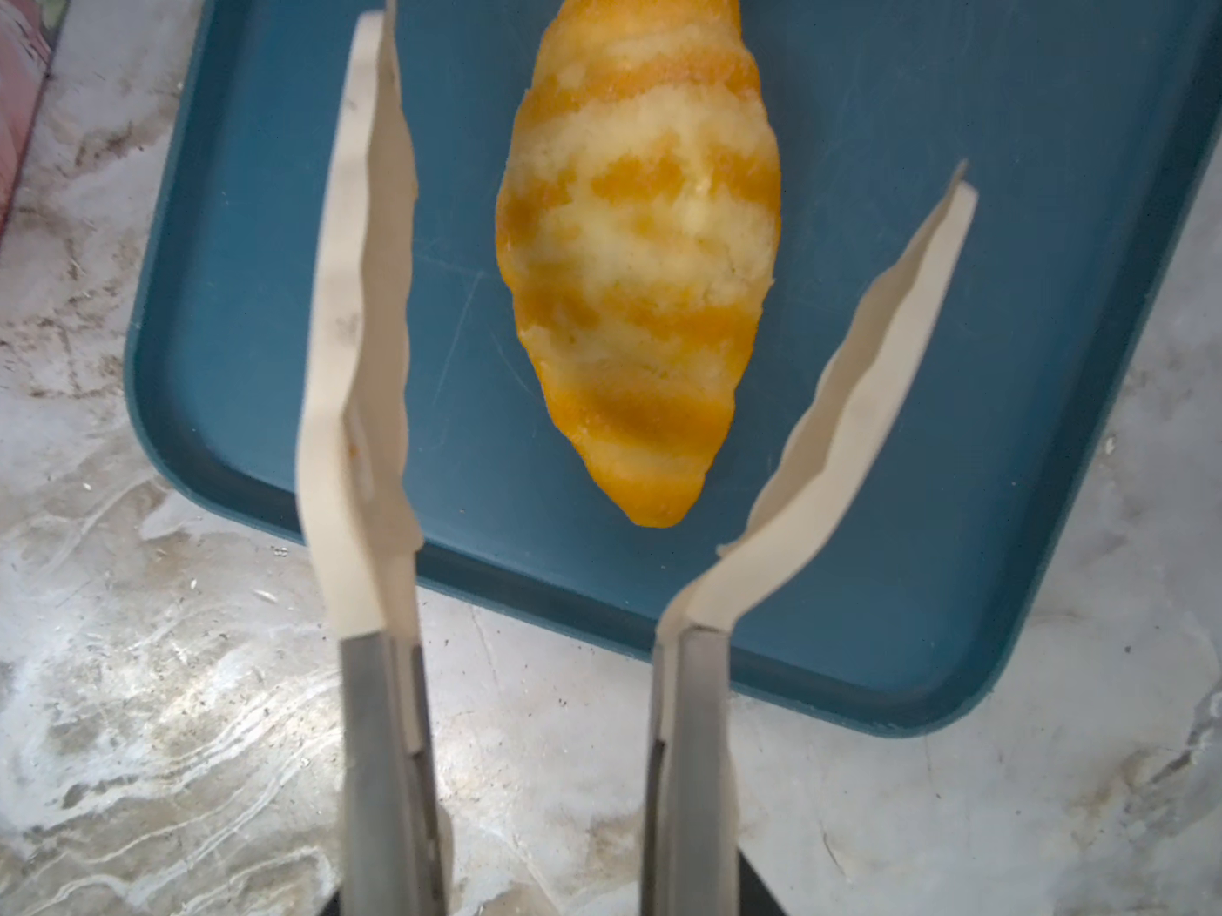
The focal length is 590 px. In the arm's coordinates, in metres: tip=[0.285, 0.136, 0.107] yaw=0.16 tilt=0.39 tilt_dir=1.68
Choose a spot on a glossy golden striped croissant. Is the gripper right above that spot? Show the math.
Glossy golden striped croissant: at (636, 212)
Where the gripper would land: (537, 665)
Error right in the picture: about 0.020 m
Error up in the picture: about 0.108 m
Picture right, in the arm's axes = (cos(yaw), sin(yaw)) = (cos(0.16), sin(0.16)) = (0.987, 0.159)
Picture up, in the arm's axes = (-sin(yaw), cos(yaw)) = (-0.159, 0.987)
Move = error right * picture right + error up * picture up = 0.020 * (0.987, 0.159) + 0.108 * (-0.159, 0.987) = (0.003, 0.110) m
Goal = tip + move = (0.285, 0.136) + (0.003, 0.110) = (0.288, 0.246) m
Length of the move = sqrt(0.003^2 + 0.110^2) = 0.110 m
Lined up (within 0.02 m)? 0.110 >= 0.02, so no
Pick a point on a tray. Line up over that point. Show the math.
Tray: at (1077, 96)
Where the gripper would land: (537, 665)
Error right in the picture: about 0.157 m
Error up in the picture: about 0.160 m
Picture right, in the arm's axes = (cos(yaw), sin(yaw)) = (cos(0.16), sin(0.16)) = (0.987, 0.159)
Picture up, in the arm's axes = (-sin(yaw), cos(yaw)) = (-0.159, 0.987)
Move = error right * picture right + error up * picture up = 0.157 * (0.987, 0.159) + 0.160 * (-0.159, 0.987) = (0.130, 0.183) m
Goal = tip + move = (0.285, 0.136) + (0.130, 0.183) = (0.415, 0.319) m
Length of the move = sqrt(0.130^2 + 0.183^2) = 0.224 m
Lined up before moving (within 0.02 m)? 0.224 >= 0.02, so no
